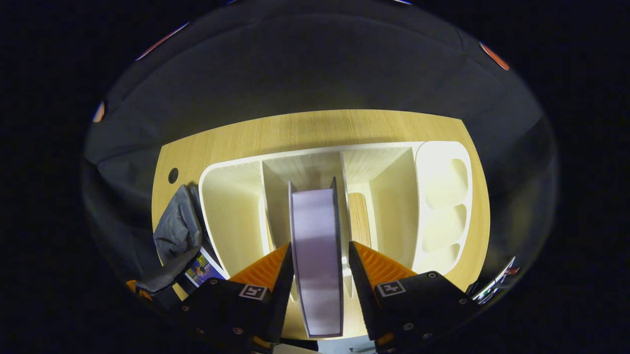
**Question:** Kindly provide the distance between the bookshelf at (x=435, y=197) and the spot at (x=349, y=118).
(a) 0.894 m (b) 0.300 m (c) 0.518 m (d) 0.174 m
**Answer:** (b) 0.300 m

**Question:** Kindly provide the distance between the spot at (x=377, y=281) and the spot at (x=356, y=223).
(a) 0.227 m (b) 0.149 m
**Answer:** (a) 0.227 m

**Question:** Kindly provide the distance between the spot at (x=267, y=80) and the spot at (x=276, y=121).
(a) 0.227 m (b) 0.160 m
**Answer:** (b) 0.160 m

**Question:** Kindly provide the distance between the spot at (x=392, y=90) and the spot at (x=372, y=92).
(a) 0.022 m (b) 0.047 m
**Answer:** (b) 0.047 m

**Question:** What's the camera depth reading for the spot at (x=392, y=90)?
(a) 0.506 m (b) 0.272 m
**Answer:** (b) 0.272 m

